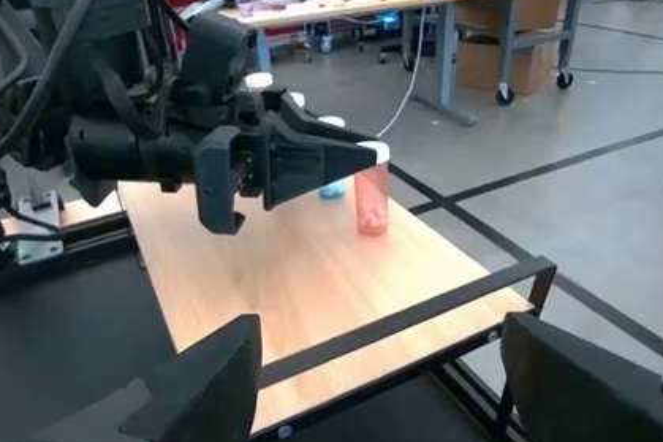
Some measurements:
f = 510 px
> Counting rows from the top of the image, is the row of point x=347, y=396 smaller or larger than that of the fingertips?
larger
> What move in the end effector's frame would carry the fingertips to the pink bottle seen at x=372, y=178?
right: 17 mm, down: 26 mm and forward: 253 mm
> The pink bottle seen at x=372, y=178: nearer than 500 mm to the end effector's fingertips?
yes
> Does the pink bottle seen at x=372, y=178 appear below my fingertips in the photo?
no
